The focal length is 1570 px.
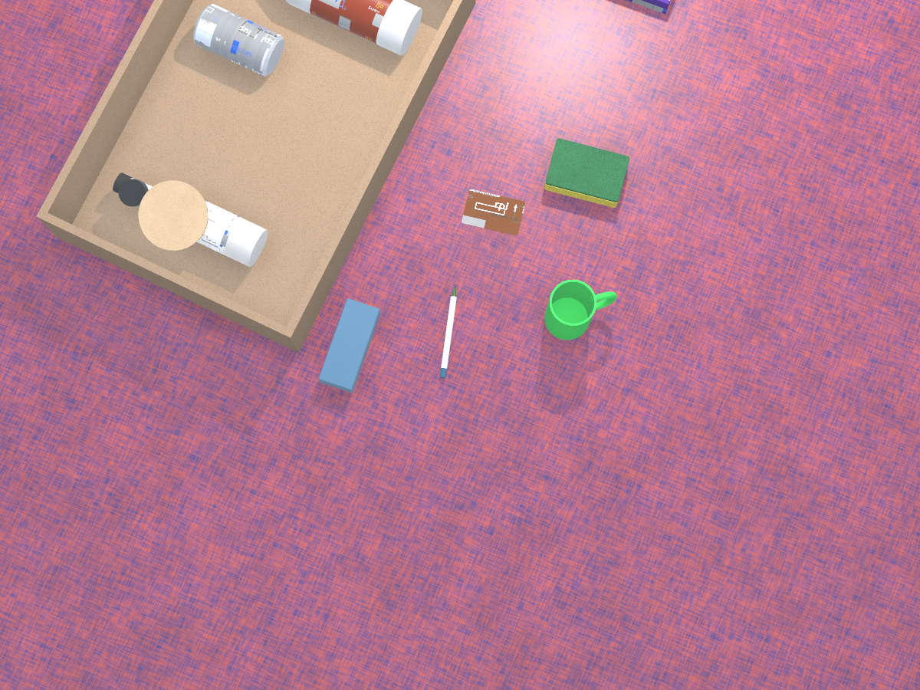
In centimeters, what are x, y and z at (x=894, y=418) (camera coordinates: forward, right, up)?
(228.1, 63.2, -10.7)

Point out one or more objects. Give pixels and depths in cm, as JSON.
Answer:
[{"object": "mug", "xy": [573, 308], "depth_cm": 230.3}, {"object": "block", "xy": [349, 345], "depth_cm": 226.1}]

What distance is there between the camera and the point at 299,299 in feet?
7.556

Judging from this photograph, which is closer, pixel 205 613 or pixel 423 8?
pixel 205 613

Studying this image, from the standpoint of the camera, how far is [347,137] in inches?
92.43

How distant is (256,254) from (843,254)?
0.867m

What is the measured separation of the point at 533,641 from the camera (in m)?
2.221

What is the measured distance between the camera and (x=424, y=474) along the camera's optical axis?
2.262 m

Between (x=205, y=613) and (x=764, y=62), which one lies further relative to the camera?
(x=764, y=62)

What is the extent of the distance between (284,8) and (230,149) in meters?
0.236

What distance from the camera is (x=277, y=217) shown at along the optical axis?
2.325m

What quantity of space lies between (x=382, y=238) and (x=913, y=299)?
79.0cm

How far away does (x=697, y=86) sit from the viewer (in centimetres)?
236.9

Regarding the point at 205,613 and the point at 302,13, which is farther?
the point at 302,13

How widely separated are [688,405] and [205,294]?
711 millimetres

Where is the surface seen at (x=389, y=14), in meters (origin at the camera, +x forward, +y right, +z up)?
(2.303, -0.103, 0.485)

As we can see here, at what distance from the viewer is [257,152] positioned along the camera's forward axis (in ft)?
7.685

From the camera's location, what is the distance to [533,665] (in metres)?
2.215
